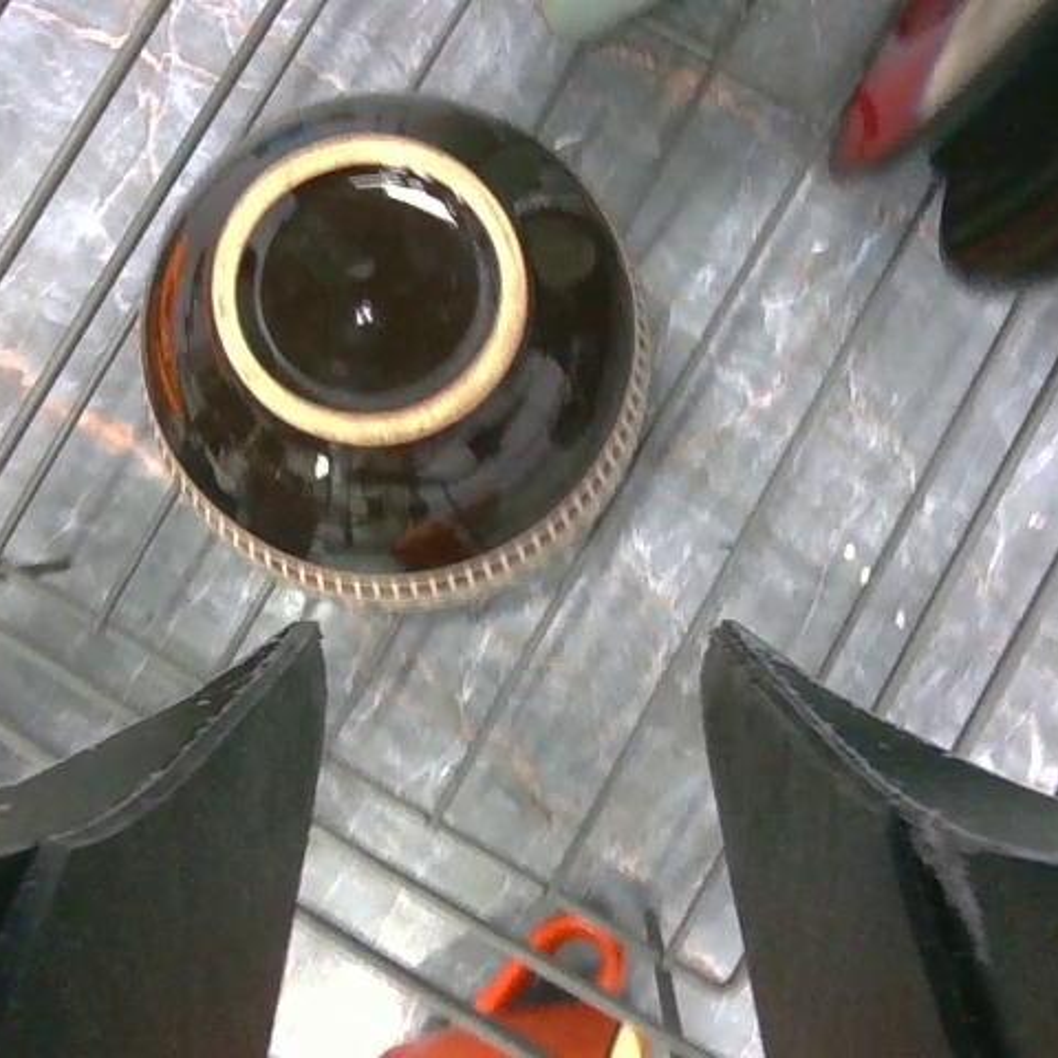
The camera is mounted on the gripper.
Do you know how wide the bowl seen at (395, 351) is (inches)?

4 inches, roughly.

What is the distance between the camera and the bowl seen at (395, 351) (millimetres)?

I'd estimate 160 millimetres.

